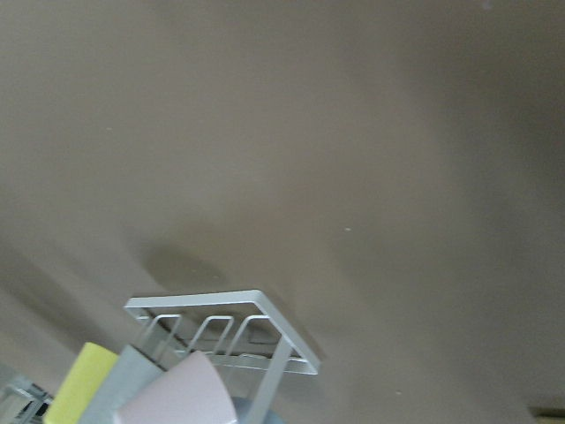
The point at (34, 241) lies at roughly 52.7 cm from the camera.
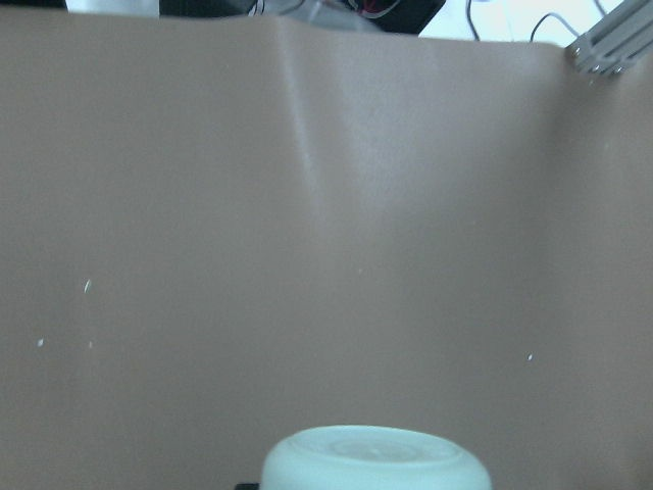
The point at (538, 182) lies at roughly 57.9 cm from the camera.
